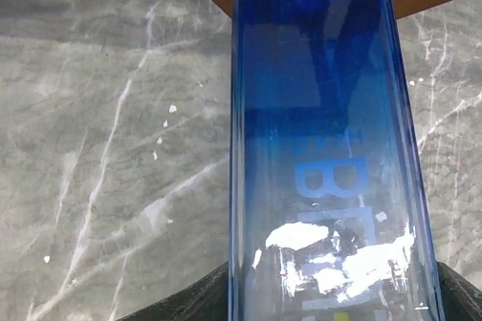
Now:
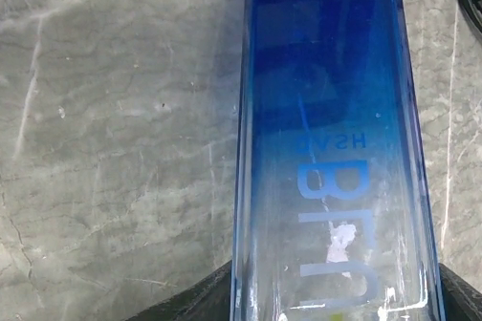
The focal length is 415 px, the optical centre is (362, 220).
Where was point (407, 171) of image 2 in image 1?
moved
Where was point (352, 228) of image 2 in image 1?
moved
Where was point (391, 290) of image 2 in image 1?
moved
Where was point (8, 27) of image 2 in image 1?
[100, 269]
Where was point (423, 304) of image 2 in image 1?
moved
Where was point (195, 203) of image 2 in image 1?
out of view
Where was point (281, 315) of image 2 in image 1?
moved
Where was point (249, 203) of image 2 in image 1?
moved
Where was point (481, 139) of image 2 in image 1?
out of view
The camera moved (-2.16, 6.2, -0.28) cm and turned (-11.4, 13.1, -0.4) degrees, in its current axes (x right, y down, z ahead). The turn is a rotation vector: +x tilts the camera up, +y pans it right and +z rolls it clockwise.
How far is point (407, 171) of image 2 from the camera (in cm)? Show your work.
Match in image 1: it moved, so can't triangulate
Depth ~ 13.0 cm
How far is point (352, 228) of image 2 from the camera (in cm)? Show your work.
Match in image 1: it moved, so can't triangulate
Depth ~ 12.2 cm
